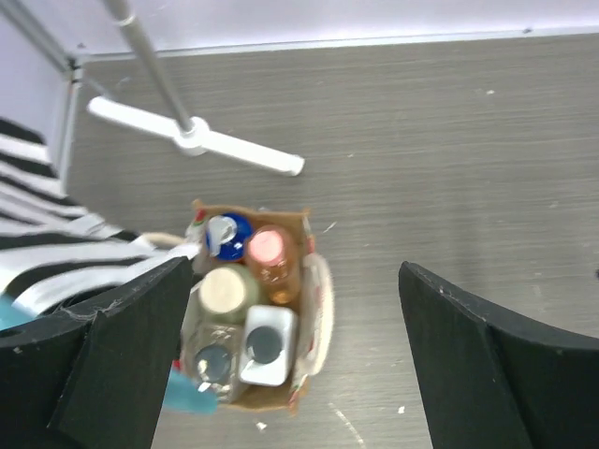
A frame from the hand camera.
Of the point at (121,429) and the point at (424,67), the one nearer the lens is the point at (121,429).
Weighing the point at (244,211) against the point at (395,50) for camera distance, the nearer is the point at (244,211).
The distance between the lens and the point at (93,87) is 64.5 centimeters.
